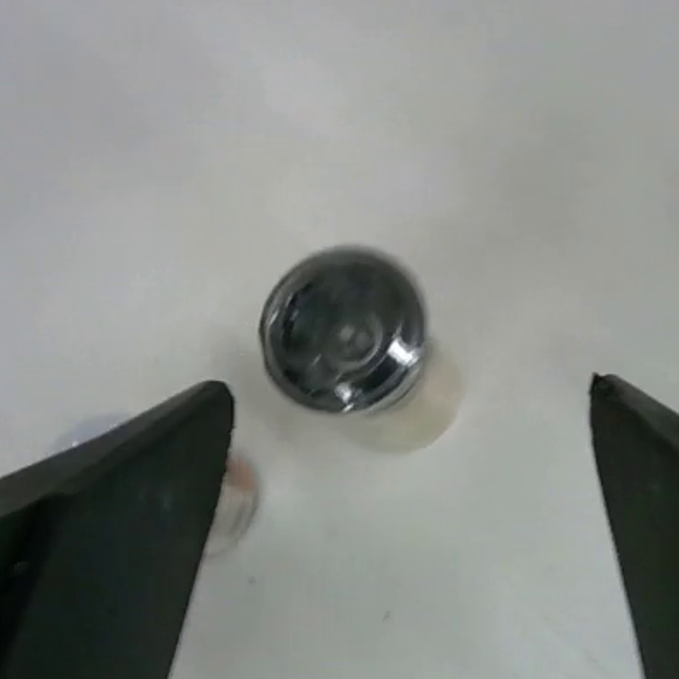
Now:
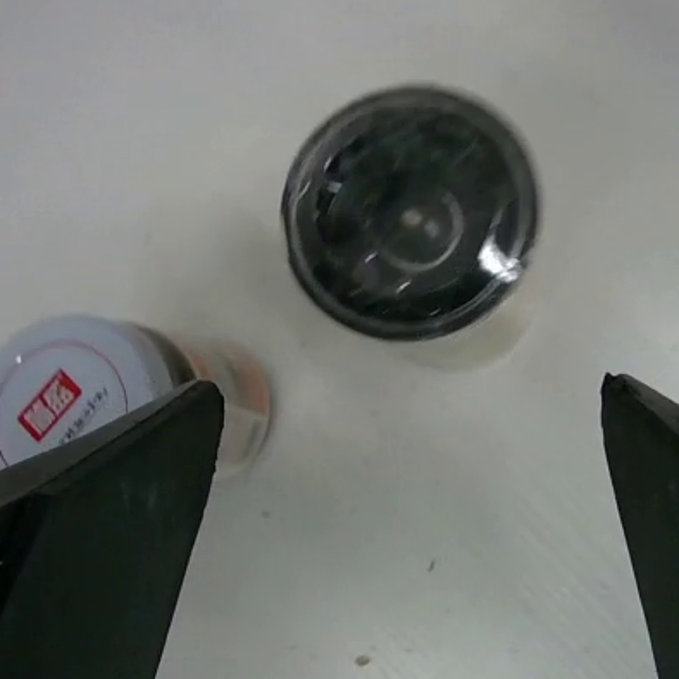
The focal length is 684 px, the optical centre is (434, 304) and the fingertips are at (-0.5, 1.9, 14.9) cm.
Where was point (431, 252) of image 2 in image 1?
[361, 353]
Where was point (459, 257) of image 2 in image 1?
[378, 354]
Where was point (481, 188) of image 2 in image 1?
[389, 309]
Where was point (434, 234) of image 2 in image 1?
[363, 341]
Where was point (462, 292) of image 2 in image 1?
[378, 376]
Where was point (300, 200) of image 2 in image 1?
[272, 324]
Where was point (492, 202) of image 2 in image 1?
[396, 317]
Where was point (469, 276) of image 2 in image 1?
[382, 365]
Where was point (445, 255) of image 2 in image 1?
[371, 355]
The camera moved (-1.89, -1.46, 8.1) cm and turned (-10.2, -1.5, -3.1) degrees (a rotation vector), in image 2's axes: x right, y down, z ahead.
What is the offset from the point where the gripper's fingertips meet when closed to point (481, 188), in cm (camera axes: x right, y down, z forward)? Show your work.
In image 1: (389, 309)
Lens distortion: small
Corrected for the turn = (389, 309) rotated by (10.2, 1.5, 3.1) degrees = (410, 184)
Disparity in x = 410 - 481 = -71 px
Pixels from centre = 410 - 434 = -24 px
Depth = (focal length * move right - pixels from centre * move ahead) / disparity = (684 * (-1.89) - (-24) * 8.1) / (-71) = (-1292.76 - (-194.4)) / (-71) = -1098.36 / (-71) = 15.5 cm
Right of the camera = (x - centre x) * depth / focal length = (481 - 434) * 15.5 / 684 = 1.1 cm
Down from the camera = (y - centre y) * depth / focal length = (188 - 304) * 15.5 / 684 = -2.6 cm
From the fingertips = (right, down, depth) - fingertips = (1.1, -2.6, 15.5) - (-0.5, 1.9, 14.9) = (1.6, -4.5, 0.6) cm
Between the fingers? no
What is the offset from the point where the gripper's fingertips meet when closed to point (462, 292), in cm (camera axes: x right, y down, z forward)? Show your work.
In image 1: (378, 376)
Lens distortion: small
Corrected for the turn = (378, 376) rotated by (10.2, 1.5, 3.1) degrees = (396, 251)
Disparity in x = 396 - 462 = -66 px
Pixels from centre = 396 - 434 = -38 px
Depth = (focal length * move right - pixels from centre * move ahead) / disparity = (684 * (-1.89) - (-38) * 8.1) / (-66) = (-1292.76 - (-307.8)) / (-66) = -984.96 / (-66) = 14.9 cm
Right of the camera = (x - centre x) * depth / focal length = (462 - 434) * 14.9 / 684 = 0.6 cm
Down from the camera = (y - centre y) * depth / focal length = (292 - 304) * 14.9 / 684 = -0.3 cm
From the fingertips = (right, down, depth) - fingertips = (0.6, -0.3, 14.9) - (-0.5, 1.9, 14.9) = (1.1, -2.2, 0.0) cm
Between the fingers? no
